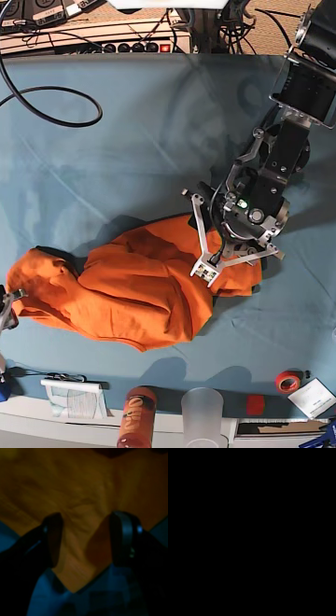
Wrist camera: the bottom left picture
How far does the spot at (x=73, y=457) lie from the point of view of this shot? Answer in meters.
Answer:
0.103 m
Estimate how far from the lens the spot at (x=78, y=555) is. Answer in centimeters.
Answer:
12.1 cm
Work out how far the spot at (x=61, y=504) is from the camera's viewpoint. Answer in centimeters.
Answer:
11.4 cm
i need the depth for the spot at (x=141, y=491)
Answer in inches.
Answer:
3.9 in
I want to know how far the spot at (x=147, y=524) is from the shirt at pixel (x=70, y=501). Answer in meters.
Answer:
0.068 m
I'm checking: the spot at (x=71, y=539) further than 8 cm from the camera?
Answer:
yes
